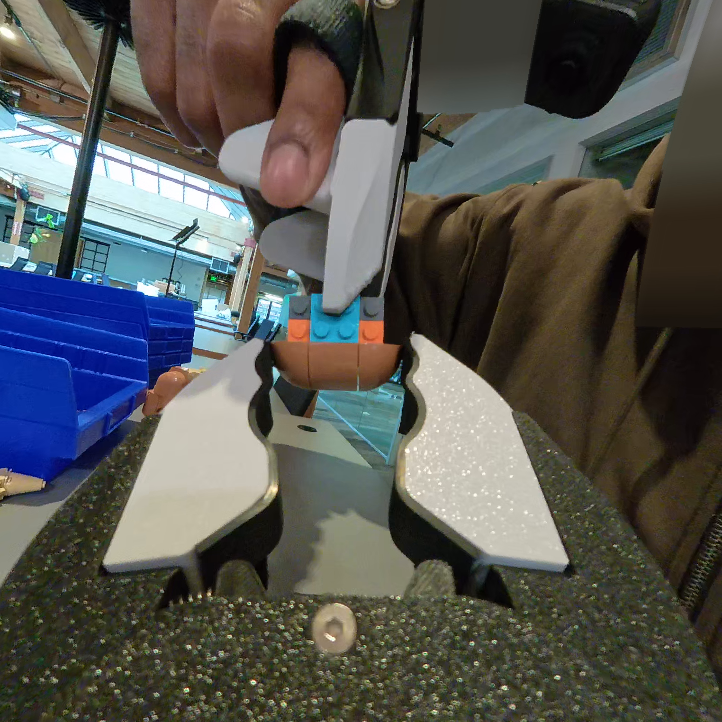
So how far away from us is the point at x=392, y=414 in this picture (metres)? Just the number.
3.896

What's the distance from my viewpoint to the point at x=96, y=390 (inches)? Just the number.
17.1

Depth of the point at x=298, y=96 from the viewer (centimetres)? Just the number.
11.4

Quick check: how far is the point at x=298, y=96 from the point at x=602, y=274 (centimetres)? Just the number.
25.2

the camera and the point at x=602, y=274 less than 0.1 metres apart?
no

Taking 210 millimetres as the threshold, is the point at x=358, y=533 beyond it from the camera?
yes

